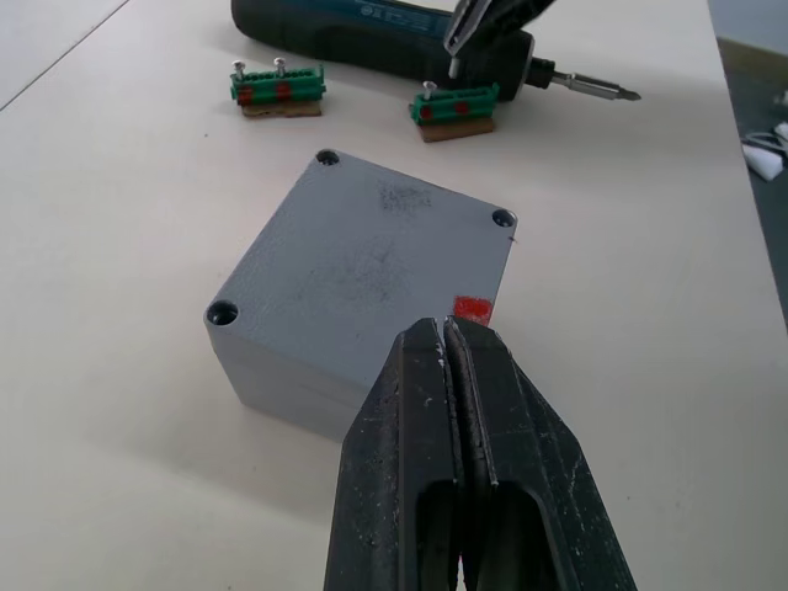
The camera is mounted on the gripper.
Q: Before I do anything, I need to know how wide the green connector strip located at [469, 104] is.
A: Roughly 0.6 inches.
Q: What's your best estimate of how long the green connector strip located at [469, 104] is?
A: Roughly 1.7 inches.
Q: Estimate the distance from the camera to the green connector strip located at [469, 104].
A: Roughly 9.4 inches.
